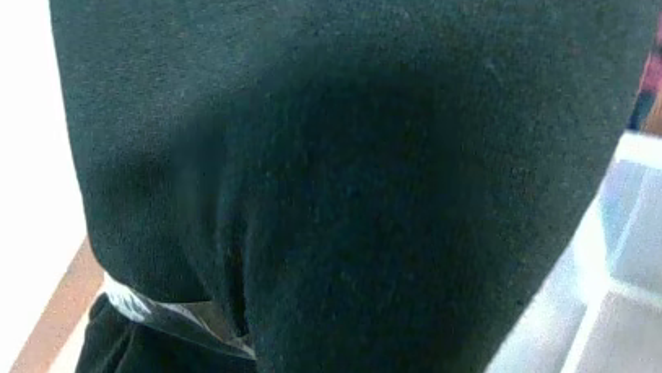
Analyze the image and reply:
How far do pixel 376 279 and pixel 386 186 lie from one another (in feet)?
0.04

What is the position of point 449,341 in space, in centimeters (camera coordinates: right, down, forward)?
(1.6, 2.0, 6.9)

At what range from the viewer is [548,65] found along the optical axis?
6.8 centimetres

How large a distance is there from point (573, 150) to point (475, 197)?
0.01 meters

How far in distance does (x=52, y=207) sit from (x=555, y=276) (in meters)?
0.41

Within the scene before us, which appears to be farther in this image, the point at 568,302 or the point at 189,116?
the point at 568,302

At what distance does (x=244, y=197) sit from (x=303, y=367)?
24mm

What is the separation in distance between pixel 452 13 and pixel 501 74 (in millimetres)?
10

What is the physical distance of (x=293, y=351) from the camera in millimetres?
70

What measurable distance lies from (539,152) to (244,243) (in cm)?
4.2

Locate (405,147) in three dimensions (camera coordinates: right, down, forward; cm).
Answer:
(1.0, -0.5, 6.9)

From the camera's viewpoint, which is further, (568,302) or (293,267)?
(568,302)

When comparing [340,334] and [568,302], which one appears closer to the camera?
[340,334]

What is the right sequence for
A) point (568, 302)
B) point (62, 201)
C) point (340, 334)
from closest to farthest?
point (340, 334), point (568, 302), point (62, 201)

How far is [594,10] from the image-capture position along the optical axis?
0.07 m

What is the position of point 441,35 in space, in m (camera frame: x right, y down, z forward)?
(0.014, -0.020, 0.069)

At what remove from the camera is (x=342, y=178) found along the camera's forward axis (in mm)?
70

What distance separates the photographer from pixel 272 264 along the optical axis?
72 mm

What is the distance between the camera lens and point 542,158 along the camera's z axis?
0.227 feet

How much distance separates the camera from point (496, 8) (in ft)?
0.23

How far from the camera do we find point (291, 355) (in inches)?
2.74

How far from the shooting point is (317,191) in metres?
0.07

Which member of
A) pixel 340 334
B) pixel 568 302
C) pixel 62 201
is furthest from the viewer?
pixel 62 201
